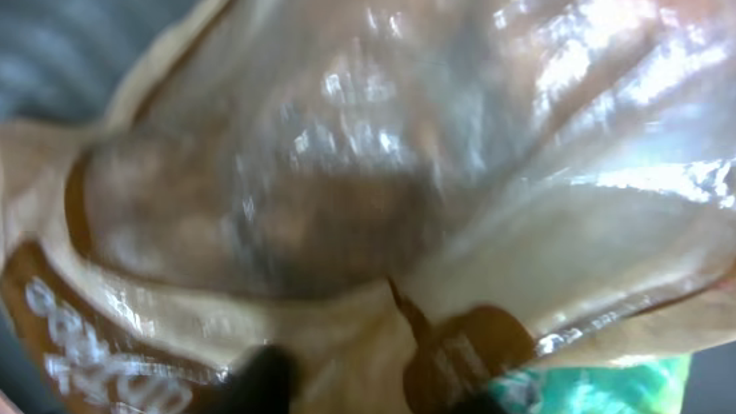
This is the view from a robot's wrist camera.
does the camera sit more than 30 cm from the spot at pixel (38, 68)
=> No.
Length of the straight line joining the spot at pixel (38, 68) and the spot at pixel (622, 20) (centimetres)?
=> 15.2 cm.
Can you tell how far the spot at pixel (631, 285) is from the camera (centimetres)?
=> 11.6 cm.
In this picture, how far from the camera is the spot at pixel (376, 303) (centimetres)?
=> 11.5 cm.
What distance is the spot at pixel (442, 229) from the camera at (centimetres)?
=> 11.8 cm.
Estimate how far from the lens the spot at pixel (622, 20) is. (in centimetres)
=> 10.8 cm.
